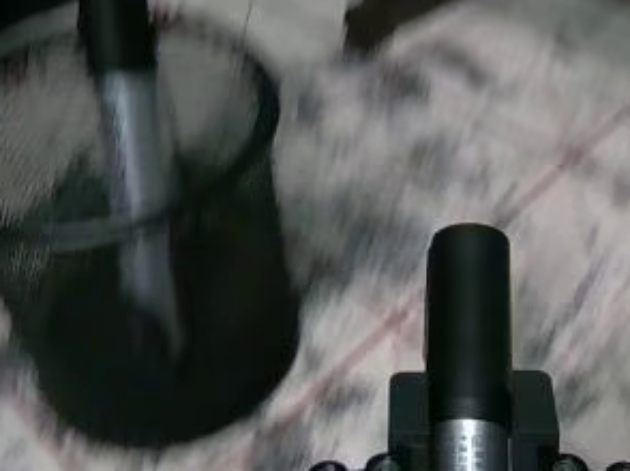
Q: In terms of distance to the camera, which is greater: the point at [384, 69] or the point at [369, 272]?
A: the point at [384, 69]
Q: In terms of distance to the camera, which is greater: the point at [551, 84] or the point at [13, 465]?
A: the point at [551, 84]
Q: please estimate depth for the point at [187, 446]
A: 8.9 inches
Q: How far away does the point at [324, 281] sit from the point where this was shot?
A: 9.9 inches
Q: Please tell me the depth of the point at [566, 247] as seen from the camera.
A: 9.7 inches
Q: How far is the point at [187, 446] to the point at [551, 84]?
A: 6.5 inches
